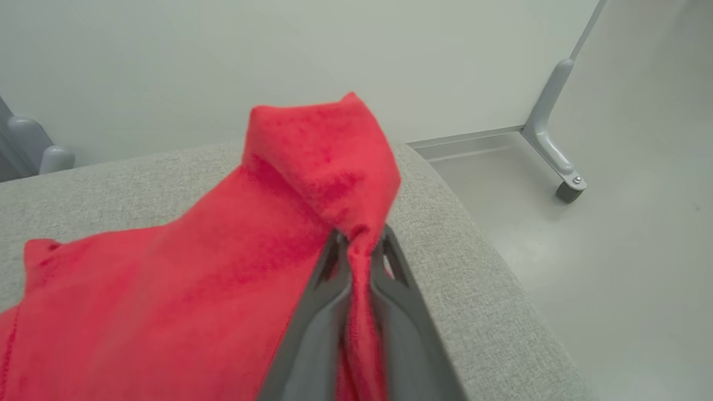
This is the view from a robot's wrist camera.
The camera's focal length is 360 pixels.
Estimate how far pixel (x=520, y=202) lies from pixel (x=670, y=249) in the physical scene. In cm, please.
31.1 cm

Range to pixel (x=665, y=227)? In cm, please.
78.3 cm

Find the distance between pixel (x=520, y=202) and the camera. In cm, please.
79.5 cm

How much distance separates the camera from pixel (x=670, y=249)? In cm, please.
74.1 cm

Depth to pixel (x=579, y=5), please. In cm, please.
63.8 cm

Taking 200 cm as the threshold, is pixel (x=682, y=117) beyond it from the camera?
nope

